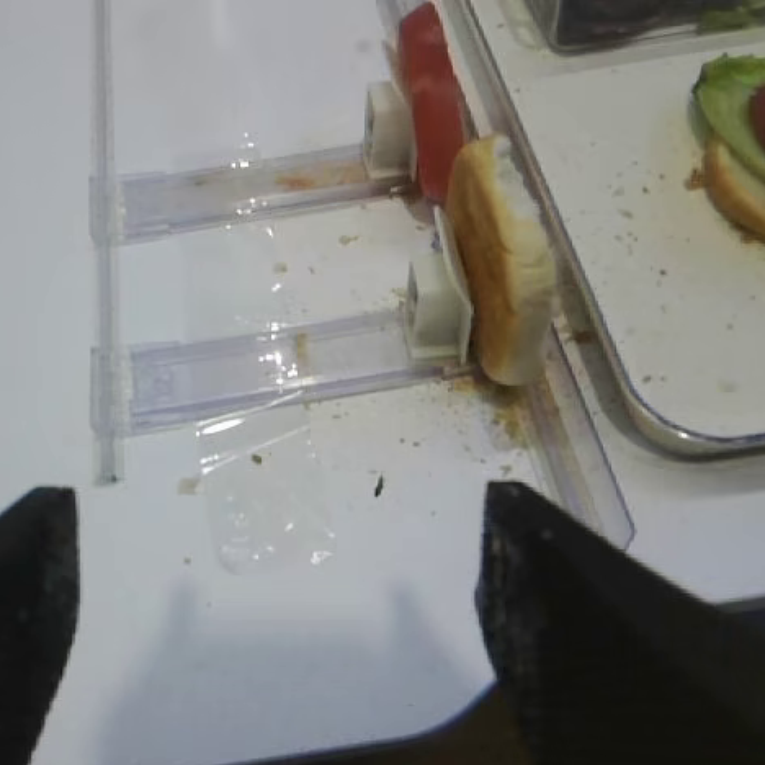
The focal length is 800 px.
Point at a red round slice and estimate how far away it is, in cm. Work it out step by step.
Position in the image: (429, 77)
Opposite edges: (411, 107), (461, 99)
Size in pixels = √((461 − 411)² + (107 − 99)²) = 51 px
True size ≈ 2.0 cm
Depth = focal length × true size / size in pixels = 800 × 2.0 / 51 = 31.4 cm
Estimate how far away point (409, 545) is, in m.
0.286
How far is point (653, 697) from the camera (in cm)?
7.1
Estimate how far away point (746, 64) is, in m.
0.371
